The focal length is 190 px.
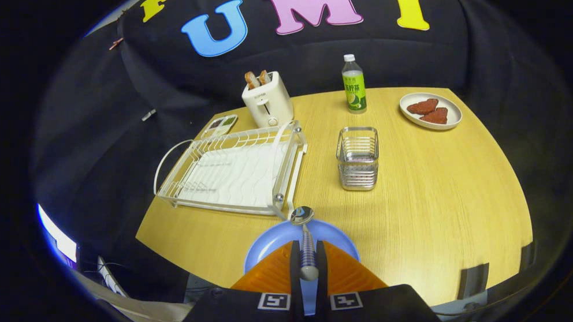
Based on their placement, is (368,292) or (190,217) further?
(190,217)

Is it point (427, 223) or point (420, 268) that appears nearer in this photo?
point (420, 268)

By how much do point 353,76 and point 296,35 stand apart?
0.382 meters

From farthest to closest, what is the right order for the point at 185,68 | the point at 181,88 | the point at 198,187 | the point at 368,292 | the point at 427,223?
the point at 181,88
the point at 185,68
the point at 198,187
the point at 427,223
the point at 368,292

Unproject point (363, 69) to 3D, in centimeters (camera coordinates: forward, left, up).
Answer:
(66.0, -30.8, 44.9)

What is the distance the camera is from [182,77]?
81.0 cm

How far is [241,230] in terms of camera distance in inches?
14.57

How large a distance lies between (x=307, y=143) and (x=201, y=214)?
13.92 inches

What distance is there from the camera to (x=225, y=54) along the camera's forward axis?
70.3 centimetres

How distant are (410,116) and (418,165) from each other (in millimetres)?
178

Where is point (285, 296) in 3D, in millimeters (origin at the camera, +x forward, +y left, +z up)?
(65, 3, -70)

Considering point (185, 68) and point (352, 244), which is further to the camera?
point (185, 68)

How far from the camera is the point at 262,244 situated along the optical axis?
302mm

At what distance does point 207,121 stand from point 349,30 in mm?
917

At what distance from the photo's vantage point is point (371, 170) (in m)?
0.303

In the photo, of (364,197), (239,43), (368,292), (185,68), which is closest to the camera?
(368,292)

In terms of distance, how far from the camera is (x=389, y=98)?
1.809ft

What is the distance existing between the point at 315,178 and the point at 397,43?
721mm

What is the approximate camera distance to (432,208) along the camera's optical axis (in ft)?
0.812

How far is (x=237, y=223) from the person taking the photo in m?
0.388

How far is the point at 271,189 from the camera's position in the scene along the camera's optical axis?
29.7cm

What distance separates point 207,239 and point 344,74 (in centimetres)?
60.1

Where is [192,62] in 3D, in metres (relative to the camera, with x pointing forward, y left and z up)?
(0.740, 0.494, 0.567)
